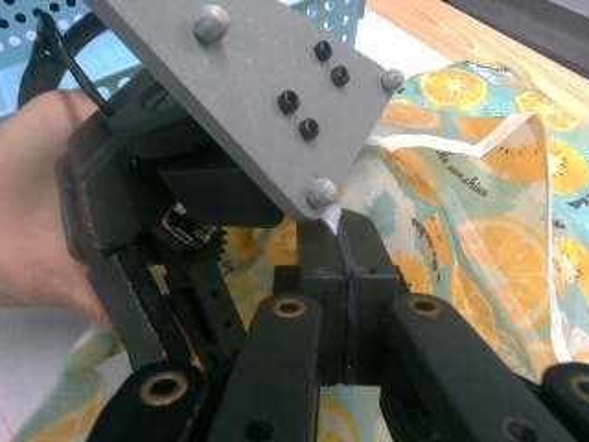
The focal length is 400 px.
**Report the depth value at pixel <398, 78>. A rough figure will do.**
11 centimetres

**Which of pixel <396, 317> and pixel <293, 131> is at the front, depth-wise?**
pixel <396, 317>

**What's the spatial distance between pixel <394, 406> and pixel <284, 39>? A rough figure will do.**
8 centimetres

